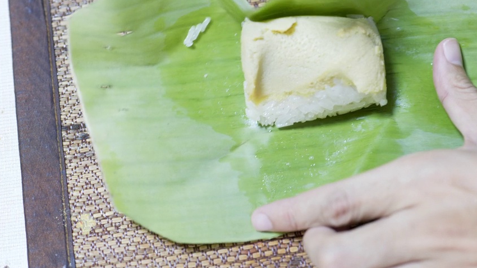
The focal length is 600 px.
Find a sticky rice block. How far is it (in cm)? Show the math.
Position in the image: (311, 68)
Edges: (244, 73), (383, 62)
Apparent span = √((383 − 244)² + (73 − 62)²) = 139 px
Real span ≈ 7.1 cm
Depth = focal length × real span / apparent span = 600 × 7.1 / 139 = 30.6 cm
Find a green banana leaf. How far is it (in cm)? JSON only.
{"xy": [202, 88], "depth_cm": 31.5}
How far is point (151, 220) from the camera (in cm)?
29.7
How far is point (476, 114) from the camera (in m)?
0.292
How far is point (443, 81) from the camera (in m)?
0.302
